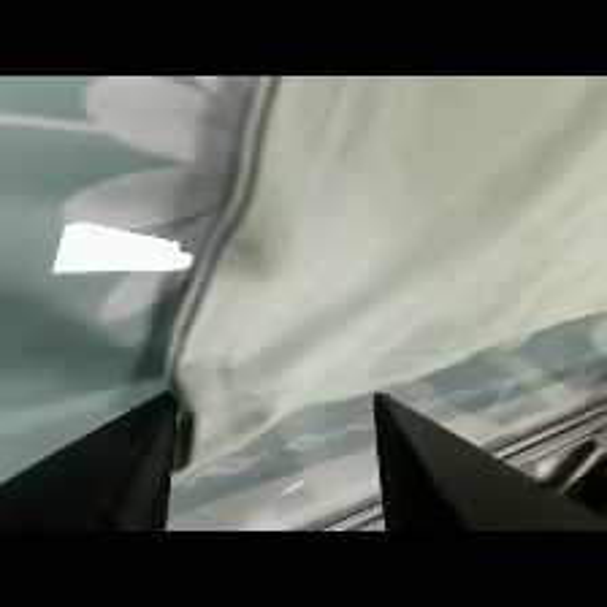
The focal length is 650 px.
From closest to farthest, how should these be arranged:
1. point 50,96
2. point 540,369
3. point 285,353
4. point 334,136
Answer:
point 50,96 < point 334,136 < point 285,353 < point 540,369

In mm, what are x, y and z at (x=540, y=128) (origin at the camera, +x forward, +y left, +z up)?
(203, -81, 58)

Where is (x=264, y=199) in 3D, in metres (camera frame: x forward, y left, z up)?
(0.152, 0.004, 0.027)

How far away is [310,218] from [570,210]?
0.14 meters

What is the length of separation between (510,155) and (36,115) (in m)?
0.15

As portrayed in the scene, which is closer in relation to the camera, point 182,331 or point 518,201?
point 182,331

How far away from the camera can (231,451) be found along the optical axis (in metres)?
0.22

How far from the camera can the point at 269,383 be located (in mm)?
208

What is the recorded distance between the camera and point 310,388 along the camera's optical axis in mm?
225

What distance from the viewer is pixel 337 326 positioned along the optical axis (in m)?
0.21

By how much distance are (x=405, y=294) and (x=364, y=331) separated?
0.02m

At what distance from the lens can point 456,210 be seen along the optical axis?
0.668 feet

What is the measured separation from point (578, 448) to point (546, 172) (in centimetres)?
39.3

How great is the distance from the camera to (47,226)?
0.12 meters

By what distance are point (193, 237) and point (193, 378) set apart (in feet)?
0.17

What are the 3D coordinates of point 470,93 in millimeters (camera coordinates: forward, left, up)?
(172, -50, 58)

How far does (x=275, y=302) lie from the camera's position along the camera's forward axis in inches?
7.12

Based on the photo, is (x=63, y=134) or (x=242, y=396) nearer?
(x=63, y=134)

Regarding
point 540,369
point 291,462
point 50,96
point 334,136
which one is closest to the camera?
point 50,96

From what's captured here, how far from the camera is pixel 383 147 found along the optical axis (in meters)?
0.17

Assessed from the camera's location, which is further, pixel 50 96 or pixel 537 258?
pixel 537 258

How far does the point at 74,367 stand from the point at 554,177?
17.4cm

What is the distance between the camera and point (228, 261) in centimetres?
15.9
